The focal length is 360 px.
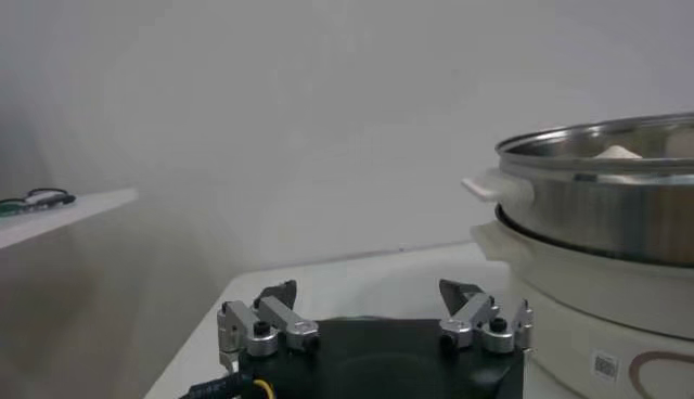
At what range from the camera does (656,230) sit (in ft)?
0.765

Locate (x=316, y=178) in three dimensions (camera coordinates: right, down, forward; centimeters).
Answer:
(-6.6, -4.7, 68.3)

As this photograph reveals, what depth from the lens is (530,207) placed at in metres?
0.313

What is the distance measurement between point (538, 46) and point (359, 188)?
1.317ft

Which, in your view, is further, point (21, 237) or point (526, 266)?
point (21, 237)

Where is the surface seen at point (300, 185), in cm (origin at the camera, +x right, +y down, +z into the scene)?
(-9.5, -3.3, 68.7)

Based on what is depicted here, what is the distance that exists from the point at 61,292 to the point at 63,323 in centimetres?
7.6

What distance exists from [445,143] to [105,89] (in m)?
0.635

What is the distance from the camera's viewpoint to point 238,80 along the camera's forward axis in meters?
0.642

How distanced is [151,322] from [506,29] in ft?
2.984

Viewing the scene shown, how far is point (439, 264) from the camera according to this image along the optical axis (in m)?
0.632

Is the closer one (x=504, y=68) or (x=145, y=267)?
(x=504, y=68)

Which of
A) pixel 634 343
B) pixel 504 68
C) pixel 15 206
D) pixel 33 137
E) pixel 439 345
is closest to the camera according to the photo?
pixel 439 345

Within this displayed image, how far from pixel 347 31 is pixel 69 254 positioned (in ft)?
2.337

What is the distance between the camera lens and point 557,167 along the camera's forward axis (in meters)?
0.275

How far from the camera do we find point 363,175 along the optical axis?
0.680 meters

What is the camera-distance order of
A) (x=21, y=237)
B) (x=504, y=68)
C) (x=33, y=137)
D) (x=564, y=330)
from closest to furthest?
(x=564, y=330)
(x=21, y=237)
(x=504, y=68)
(x=33, y=137)

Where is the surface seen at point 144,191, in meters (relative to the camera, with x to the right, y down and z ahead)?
(-0.404, -0.023, 0.695)

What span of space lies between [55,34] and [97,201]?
337 millimetres

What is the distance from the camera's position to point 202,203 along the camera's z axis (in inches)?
27.53

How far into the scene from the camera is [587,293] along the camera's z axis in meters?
0.282

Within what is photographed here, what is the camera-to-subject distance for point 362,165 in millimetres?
675

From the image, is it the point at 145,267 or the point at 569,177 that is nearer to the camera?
the point at 569,177
